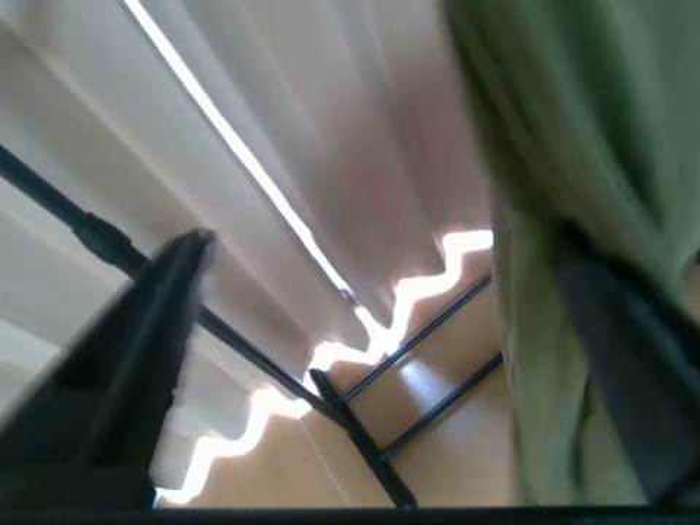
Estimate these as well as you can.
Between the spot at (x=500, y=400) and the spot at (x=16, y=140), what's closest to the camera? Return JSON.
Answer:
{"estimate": "spot at (x=16, y=140)"}
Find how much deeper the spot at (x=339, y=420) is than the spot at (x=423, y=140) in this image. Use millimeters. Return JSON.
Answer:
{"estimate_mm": 233}
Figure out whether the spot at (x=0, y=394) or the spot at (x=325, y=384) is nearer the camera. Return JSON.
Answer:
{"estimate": "spot at (x=0, y=394)"}
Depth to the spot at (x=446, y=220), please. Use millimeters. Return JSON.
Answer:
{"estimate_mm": 1022}
